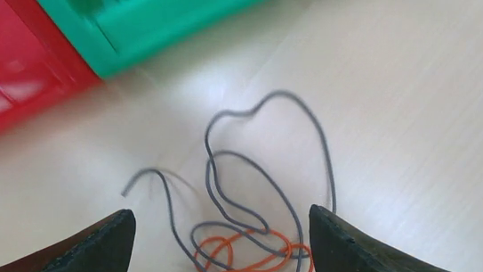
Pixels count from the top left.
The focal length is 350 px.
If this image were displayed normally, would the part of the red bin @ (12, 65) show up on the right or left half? Left
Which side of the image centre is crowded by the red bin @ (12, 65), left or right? Left
